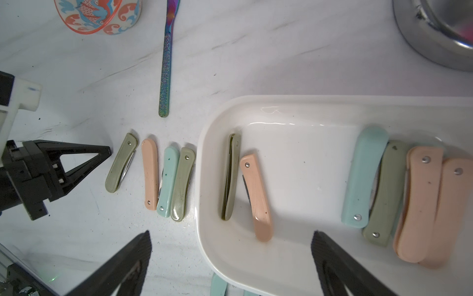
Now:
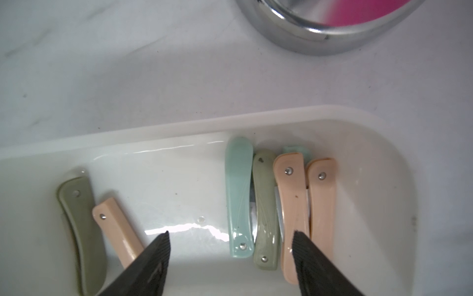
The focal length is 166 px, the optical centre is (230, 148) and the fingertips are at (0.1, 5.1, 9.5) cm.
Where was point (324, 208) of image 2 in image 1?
[455, 201]
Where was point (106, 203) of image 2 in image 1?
[252, 156]
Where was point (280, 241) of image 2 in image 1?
[398, 221]
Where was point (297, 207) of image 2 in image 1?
[428, 192]
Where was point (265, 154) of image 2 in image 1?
[399, 143]
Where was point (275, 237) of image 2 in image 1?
[393, 217]
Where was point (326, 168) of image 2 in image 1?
[464, 165]
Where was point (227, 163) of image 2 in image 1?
[359, 145]
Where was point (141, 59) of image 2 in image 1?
[305, 59]
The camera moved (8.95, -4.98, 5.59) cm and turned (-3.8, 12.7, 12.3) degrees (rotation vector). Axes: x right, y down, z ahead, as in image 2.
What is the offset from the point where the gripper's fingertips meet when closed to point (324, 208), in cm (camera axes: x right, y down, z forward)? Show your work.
Same point in image 1: (455, 201)
Lens distortion: small
Without the rotation = (455, 201) rotated by (3.8, -12.7, -12.3) degrees = (376, 145)
Disparity in y = 145 − 208 = -63 px
Pixels from centre = 145 − 148 = -3 px
Depth = (focal length × move down − pixels from centre × move ahead) / disparity = (166 × (-4.98) − (-3) × 5.59) / (-63) = (-826.68 − (-16.77)) / (-63) = -809.91 / (-63) = 12.9 cm
Right of the camera ≈ 7.4 cm
Down from the camera ≈ 4.4 cm
From the fingertips = (right, down, depth) − fingertips = (7.4, 4.4, 12.9) − (0.1, 5.1, 9.5) = (7.3, -0.7, 3.4) cm
Would the fingertips close on that exact spot? no
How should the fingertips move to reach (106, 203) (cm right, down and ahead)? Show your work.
Same point in image 1: (252, 156)
Lens distortion: small
Without the rotation = (252, 156) rotated by (3.8, -12.7, -12.3) degrees = (215, 144)
Disparity in x = 215 − 106 = 109 px
Pixels from centre = 215 − 230 = -15 px
Depth = (focal length × move right − pixels from centre × move ahead) / disparity = (166 × 8.95 − (-15) × 5.59) / 109 = (1485.7 − (-83.85)) / 109 = 1569.55 / 109 = 14.4 cm
Right of the camera ≈ -10.8 cm
Down from the camera ≈ 4.5 cm
From the fingertips = (right, down, depth) − fingertips = (-10.8, 4.5, 14.4) − (0.1, 5.1, 9.5) = (-10.9, -0.6, 4.9) cm
Would the fingertips close on that exact spot? no
